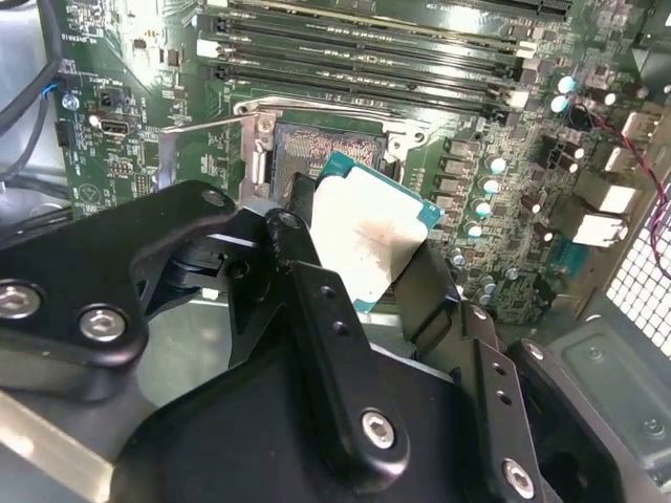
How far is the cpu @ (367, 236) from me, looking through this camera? Approx. 15 centimetres
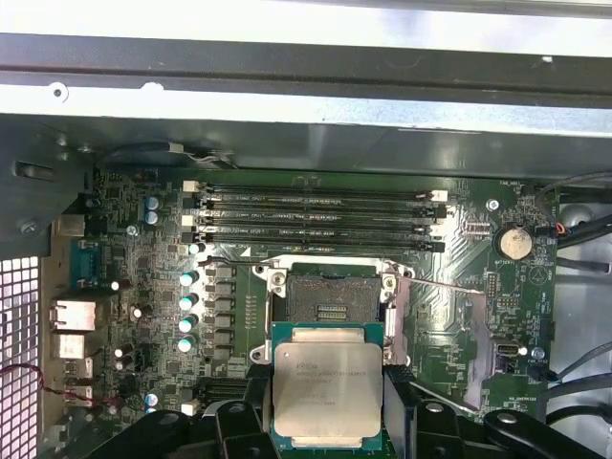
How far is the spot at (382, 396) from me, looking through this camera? Approx. 15 centimetres
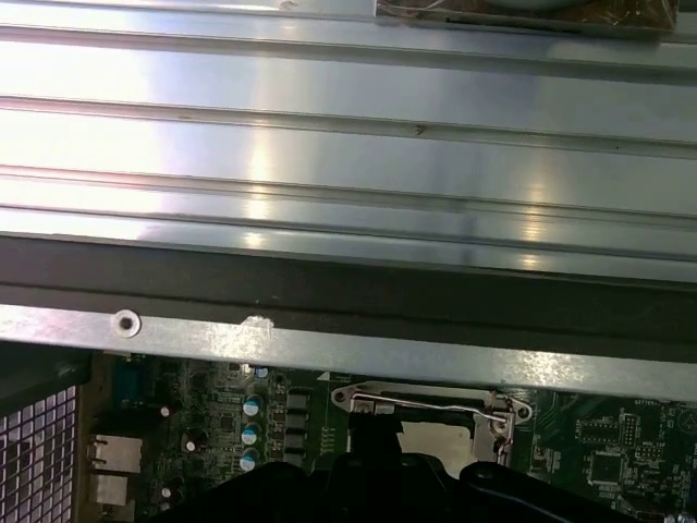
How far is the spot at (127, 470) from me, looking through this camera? Approx. 20 centimetres
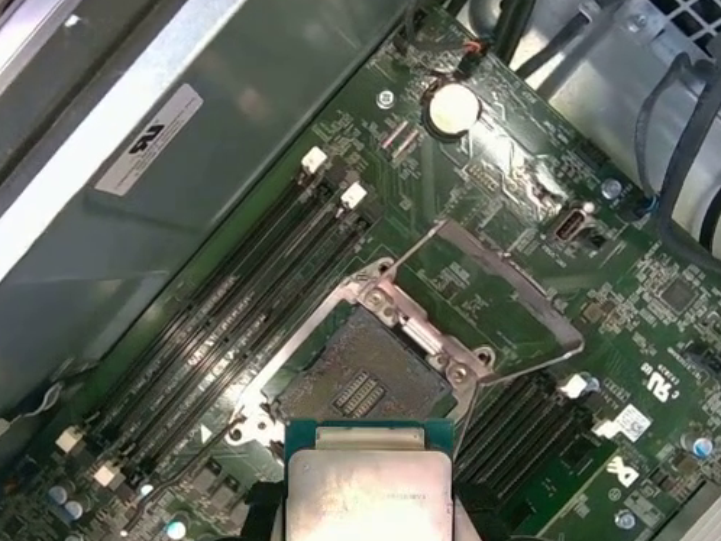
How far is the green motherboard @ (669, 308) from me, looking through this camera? Approx. 25 centimetres
